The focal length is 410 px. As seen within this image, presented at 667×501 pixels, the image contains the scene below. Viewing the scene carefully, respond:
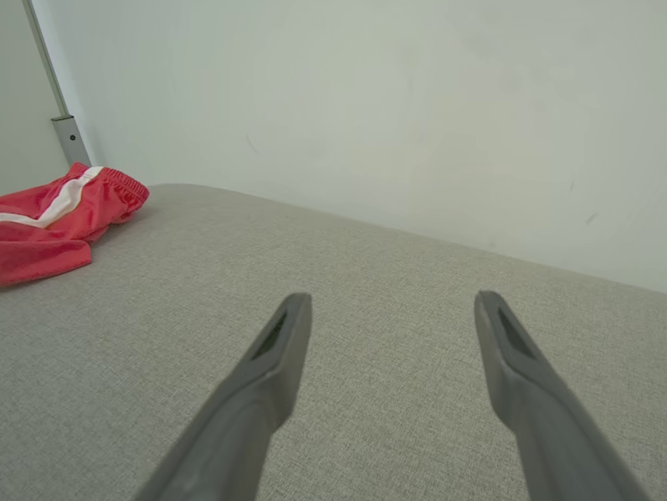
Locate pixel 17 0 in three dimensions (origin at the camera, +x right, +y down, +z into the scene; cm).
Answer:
(-61.1, -48.5, 87.3)

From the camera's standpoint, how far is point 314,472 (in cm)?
20.4

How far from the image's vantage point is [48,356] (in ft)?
0.995

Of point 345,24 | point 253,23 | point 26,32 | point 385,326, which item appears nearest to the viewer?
point 385,326

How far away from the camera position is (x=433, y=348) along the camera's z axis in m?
0.265

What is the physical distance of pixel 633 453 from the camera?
185 mm

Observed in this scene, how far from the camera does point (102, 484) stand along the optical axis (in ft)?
0.715

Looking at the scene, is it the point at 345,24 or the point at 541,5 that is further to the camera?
the point at 345,24

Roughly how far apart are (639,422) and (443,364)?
0.116 meters

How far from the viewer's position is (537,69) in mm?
440

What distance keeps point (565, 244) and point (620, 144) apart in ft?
0.466

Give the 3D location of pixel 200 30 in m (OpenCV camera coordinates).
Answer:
(-0.214, -0.357, 0.709)

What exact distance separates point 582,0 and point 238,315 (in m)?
0.457

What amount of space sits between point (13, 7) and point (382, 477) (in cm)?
109.7

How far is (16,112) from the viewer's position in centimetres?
92.2

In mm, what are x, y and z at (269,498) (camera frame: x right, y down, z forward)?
(-30, 117, 197)

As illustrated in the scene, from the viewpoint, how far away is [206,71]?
0.741 meters

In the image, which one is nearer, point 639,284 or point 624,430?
point 624,430

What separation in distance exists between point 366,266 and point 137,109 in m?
0.734

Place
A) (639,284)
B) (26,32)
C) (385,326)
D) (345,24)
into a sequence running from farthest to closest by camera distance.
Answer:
(26,32)
(345,24)
(639,284)
(385,326)

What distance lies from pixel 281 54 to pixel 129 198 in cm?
31.9

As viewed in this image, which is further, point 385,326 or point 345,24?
point 345,24

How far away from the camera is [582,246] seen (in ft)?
1.606
